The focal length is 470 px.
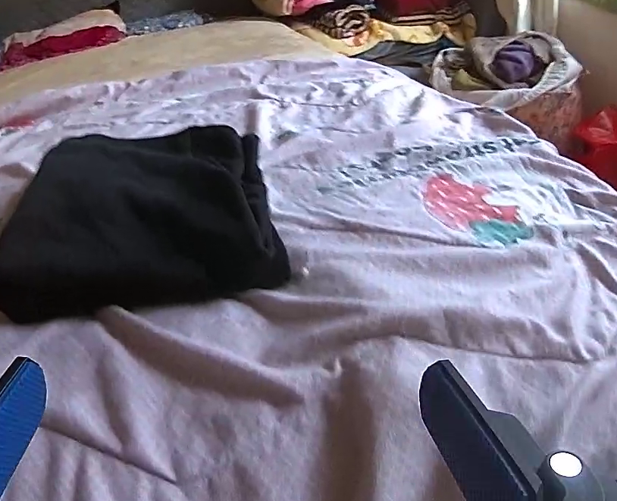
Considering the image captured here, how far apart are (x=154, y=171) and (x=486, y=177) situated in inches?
11.96

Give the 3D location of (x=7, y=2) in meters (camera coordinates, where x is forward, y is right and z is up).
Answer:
(1.572, -1.329, 1.145)

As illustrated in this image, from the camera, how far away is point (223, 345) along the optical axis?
257 mm

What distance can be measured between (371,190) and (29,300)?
289 mm

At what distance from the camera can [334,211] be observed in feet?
1.226

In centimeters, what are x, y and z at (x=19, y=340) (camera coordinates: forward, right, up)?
(24.9, -18.0, -5.9)

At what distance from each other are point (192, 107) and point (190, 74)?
0.457ft

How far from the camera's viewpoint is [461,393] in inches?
3.70

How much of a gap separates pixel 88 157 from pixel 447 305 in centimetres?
32.2

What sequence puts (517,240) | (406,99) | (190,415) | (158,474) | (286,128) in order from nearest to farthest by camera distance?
(158,474)
(190,415)
(517,240)
(286,128)
(406,99)

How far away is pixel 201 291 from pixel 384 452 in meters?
0.151

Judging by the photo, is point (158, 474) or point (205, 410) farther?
point (205, 410)

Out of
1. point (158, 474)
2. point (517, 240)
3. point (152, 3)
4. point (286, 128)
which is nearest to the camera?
point (158, 474)

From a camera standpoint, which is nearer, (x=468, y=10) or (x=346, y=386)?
(x=346, y=386)

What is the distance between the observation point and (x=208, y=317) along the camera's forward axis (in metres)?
0.276

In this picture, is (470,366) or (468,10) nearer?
(470,366)

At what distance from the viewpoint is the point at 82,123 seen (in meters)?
0.634

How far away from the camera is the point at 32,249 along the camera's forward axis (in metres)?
0.260

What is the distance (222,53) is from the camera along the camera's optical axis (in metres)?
1.127

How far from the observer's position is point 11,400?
84 millimetres

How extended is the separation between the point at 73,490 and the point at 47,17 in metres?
2.163

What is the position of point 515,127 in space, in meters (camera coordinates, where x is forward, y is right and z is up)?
(0.541, 0.269, 0.151)

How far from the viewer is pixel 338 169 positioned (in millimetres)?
455
